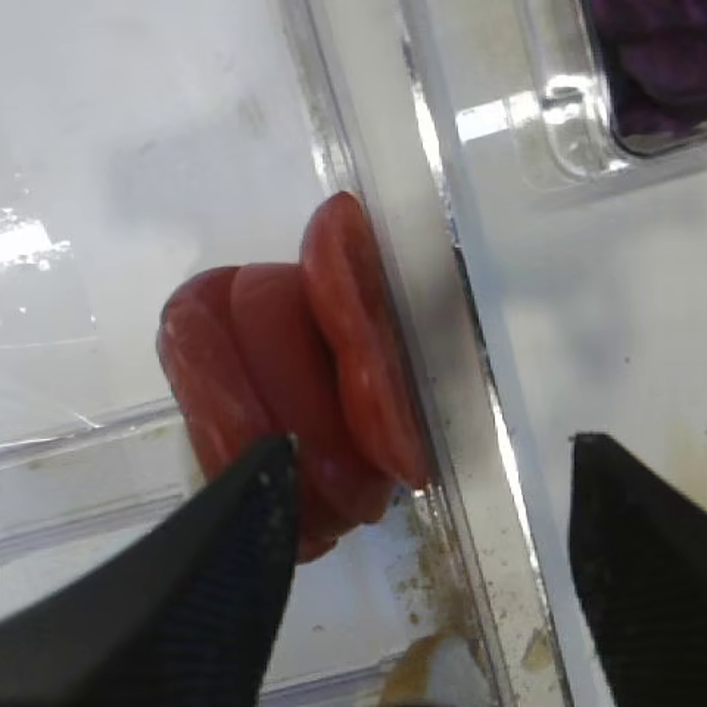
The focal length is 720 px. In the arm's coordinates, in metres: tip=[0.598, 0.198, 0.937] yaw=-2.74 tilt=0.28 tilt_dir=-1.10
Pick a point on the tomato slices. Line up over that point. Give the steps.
Tomato slices: at (302, 389)
Where the gripper would land: (434, 375)
Offset right in the image ≈ -0.031 m
Offset up in the image ≈ 0.007 m
Image right, in the arm's axes = (cos(yaw), sin(yaw)) = (cos(-2.74), sin(-2.74)) = (-0.920, -0.391)
Image up, in the arm's axes = (-sin(yaw), cos(yaw)) = (0.391, -0.920)
Move = offset right · image right + offset up · image up = -0.031 · (-0.920, -0.391) + 0.007 · (0.391, -0.920) = (0.031, 0.006) m
New position = tip + move = (0.598, 0.198) + (0.031, 0.006) = (0.629, 0.204) m
Distance to move = √(0.031² + 0.006²) = 0.032 m
Already lined up (within 0.02 m)? 0.032 ≥ 0.02, so no
